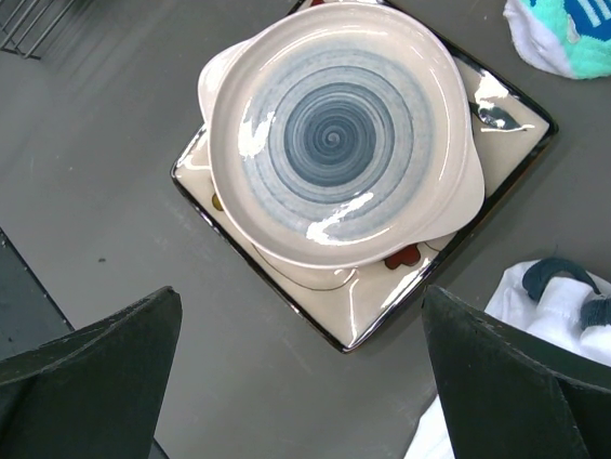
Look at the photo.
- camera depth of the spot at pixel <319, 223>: 304 mm
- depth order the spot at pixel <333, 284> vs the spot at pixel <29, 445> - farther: the spot at pixel <333, 284>
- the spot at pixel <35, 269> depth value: 416 mm
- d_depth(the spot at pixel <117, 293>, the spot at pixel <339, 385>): 70 mm
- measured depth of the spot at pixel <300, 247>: 304 mm
